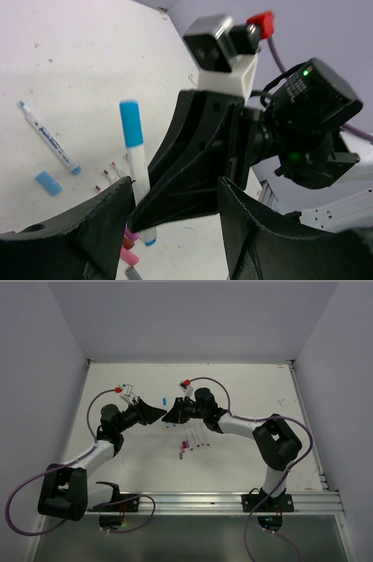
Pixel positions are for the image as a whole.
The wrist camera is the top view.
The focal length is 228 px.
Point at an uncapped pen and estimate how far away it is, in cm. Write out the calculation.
Position in the image: (49, 138)
Opposite edges: (19, 104), (78, 172)
Span in pixels = sqrt((78 - 19)**2 + (172 - 104)**2) = 90 px
True span ~ 11.0 cm
Distance = focal length * true span / span in pixels = 228 * 11.0 / 90 = 27.9 cm
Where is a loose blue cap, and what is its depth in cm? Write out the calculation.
Position in the image: (48, 182)
Opposite edges: (38, 173), (58, 193)
Span in pixels = sqrt((58 - 38)**2 + (193 - 173)**2) = 28 px
True span ~ 3.2 cm
Distance = focal length * true span / span in pixels = 228 * 3.2 / 28 = 26.1 cm
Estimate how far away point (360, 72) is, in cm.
63.4
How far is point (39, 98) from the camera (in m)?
0.304
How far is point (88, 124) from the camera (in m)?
0.348
